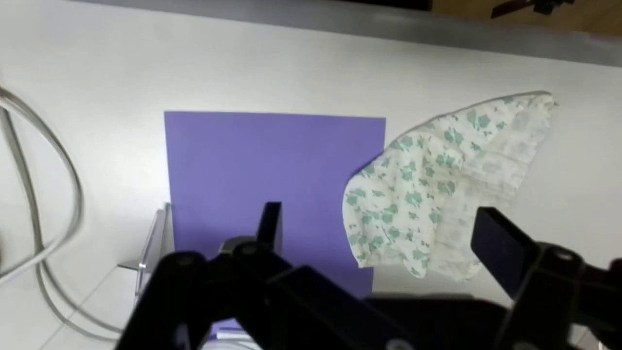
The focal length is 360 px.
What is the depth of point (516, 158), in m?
0.43
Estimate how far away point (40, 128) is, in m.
0.41
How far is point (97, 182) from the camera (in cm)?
43.1
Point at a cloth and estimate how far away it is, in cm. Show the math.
Pixel: (450, 169)
Edge pixels: (387, 147), (508, 206)
Size in pixels = √((508 - 387)² + (206 - 147)²) = 135 px
Physical size ≈ 17.2 cm
Distance = focal length × physical size / size in pixels = 360 × 17.2 / 135 = 45.9 cm
